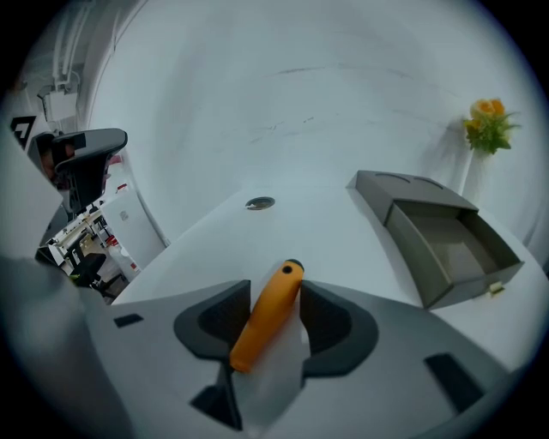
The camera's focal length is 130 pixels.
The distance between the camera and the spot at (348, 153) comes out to 10.6 inches.
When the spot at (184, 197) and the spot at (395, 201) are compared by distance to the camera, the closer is the spot at (395, 201).
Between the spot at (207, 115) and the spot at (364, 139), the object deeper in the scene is the spot at (207, 115).
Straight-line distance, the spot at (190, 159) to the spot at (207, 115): 6.8 inches.
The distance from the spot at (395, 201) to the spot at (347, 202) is 4.2 inches.
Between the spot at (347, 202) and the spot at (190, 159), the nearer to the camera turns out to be the spot at (347, 202).
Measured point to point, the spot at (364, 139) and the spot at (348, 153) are 2.1 inches apart.
